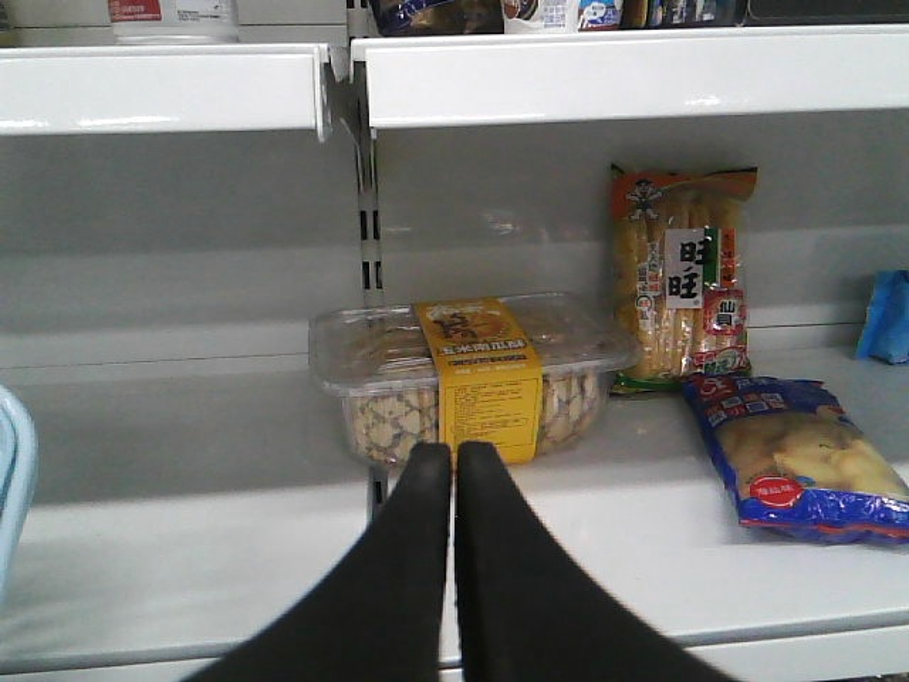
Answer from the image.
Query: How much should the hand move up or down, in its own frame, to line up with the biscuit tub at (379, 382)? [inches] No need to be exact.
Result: The up/down offset of the biscuit tub at (379, 382) from the tool axis, in the gripper's frame, is 6 in down.
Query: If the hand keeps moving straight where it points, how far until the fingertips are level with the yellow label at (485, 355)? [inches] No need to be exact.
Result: Looks like 14 in.
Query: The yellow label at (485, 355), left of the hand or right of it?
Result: The yellow label at (485, 355)? right.
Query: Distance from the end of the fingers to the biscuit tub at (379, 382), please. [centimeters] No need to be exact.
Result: I'd put it at 36 cm.
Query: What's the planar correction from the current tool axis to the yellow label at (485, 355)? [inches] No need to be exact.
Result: The gripper should go 1 in right and 5 in down.
